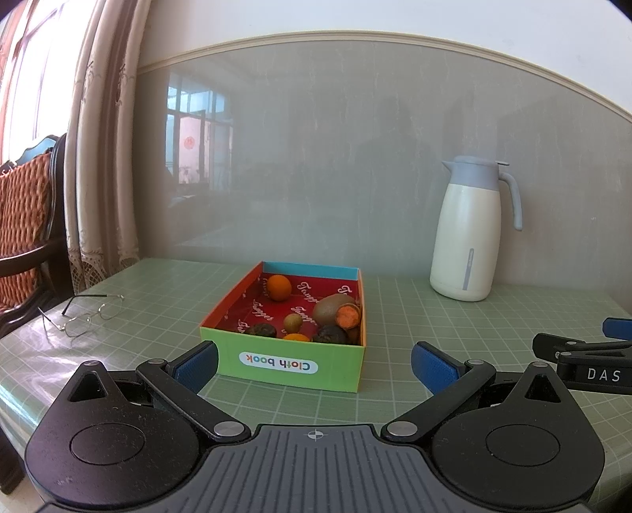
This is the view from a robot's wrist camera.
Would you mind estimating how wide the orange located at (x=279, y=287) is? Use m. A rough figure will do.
Probably around 0.04 m.
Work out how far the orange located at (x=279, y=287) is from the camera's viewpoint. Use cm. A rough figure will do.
About 46 cm from the camera.
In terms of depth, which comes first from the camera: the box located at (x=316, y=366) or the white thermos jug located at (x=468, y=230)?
The box, I think.
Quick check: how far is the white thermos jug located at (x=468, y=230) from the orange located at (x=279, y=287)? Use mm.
About 334 mm, straight-line.
